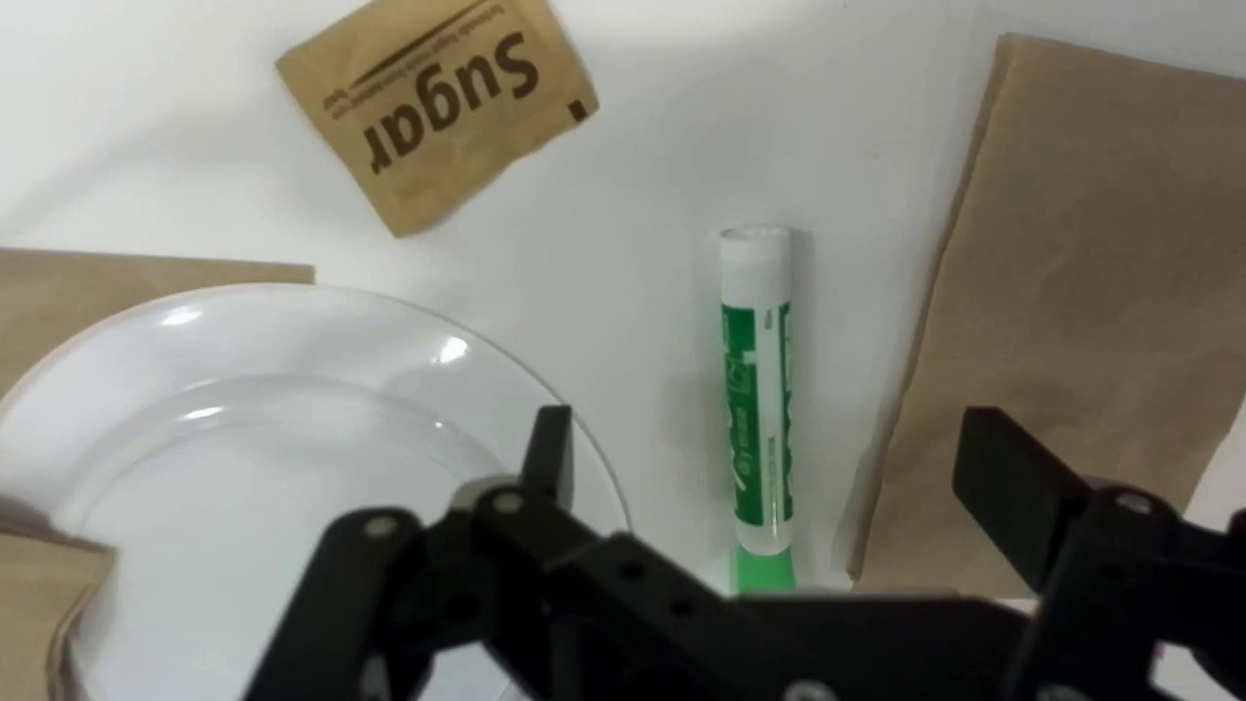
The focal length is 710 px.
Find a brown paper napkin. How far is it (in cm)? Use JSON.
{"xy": [1087, 319], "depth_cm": 20.7}
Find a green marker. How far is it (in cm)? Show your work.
Pixel: (754, 244)
Edges: (729, 409), (789, 408)
Size in pixels = √((789 − 729)² + (409 − 408)²) = 60 px
Physical size ≈ 1.6 cm
Distance = focal length × physical size / size in pixels = 710 × 1.6 / 60 = 18.9 cm
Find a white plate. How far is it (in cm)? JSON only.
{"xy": [257, 407], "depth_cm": 19.4}
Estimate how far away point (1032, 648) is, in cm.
7.5
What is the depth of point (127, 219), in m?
0.18
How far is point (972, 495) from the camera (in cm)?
15.2
